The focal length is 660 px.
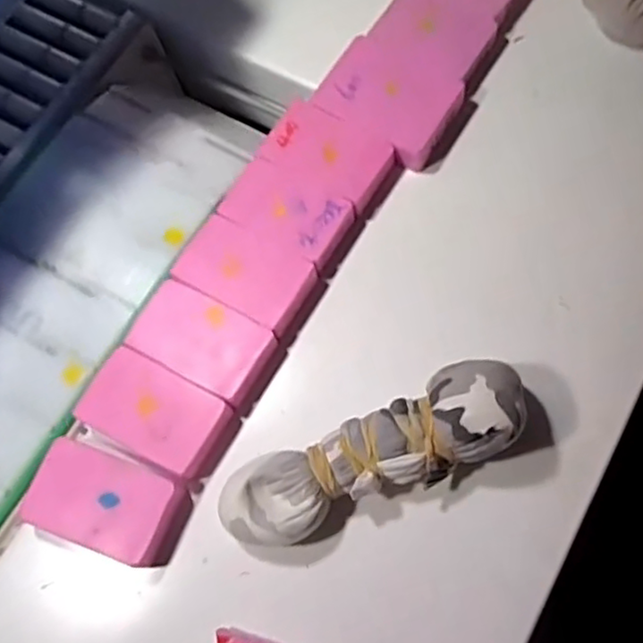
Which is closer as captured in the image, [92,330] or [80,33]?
[92,330]

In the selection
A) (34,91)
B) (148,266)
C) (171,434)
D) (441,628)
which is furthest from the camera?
(34,91)

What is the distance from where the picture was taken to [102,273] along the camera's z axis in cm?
39.6

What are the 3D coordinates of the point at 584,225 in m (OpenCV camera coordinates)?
(0.158, -0.057, 0.384)

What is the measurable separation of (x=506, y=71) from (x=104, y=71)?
26.3 centimetres

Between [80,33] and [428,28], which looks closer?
[428,28]

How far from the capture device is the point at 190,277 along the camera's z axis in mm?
380

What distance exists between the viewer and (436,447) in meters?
0.32

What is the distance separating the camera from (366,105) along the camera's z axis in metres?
0.40

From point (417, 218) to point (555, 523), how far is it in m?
0.19

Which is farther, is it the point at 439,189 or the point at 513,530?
the point at 439,189

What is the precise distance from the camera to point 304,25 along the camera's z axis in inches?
17.86

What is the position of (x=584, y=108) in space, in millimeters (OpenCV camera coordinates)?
(166, -134, 407)

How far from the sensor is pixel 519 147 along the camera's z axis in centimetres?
40.5

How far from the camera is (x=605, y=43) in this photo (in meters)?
0.42

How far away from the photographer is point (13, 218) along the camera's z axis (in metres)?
0.42

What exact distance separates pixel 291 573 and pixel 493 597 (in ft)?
0.34

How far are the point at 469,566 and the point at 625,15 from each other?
33.6 centimetres

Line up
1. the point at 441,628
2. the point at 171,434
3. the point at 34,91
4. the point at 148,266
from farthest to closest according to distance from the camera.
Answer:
the point at 34,91, the point at 148,266, the point at 171,434, the point at 441,628

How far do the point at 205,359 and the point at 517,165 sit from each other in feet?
0.72

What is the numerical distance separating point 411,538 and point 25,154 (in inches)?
13.16

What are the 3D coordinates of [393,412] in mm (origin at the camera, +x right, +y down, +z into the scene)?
(36, 45, 323)

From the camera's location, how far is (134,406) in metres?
0.36
